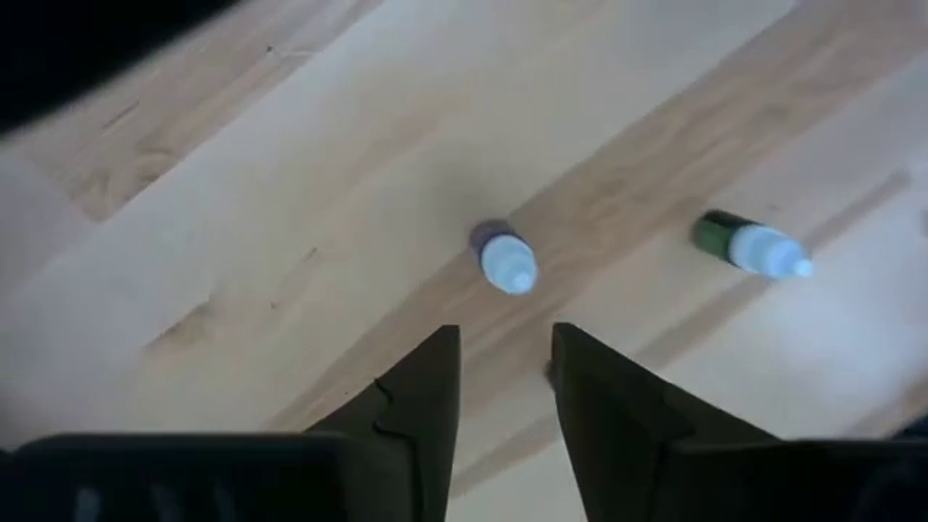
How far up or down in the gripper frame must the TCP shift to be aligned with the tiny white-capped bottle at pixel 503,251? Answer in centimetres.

up: 0.6

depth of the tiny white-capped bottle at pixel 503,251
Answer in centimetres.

15.6

